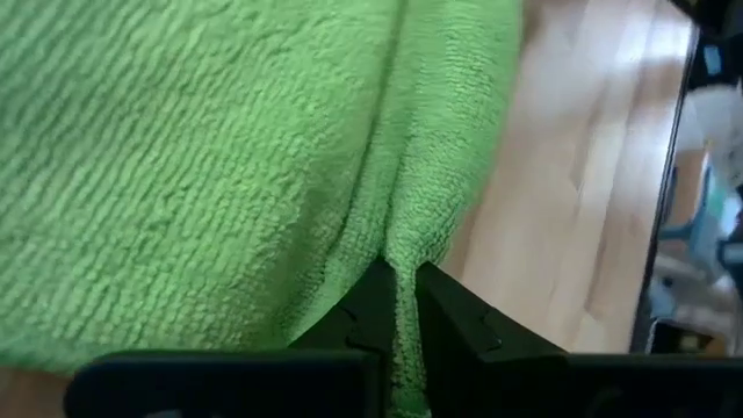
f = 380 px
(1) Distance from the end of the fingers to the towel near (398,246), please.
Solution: Approximately 0.012 m.
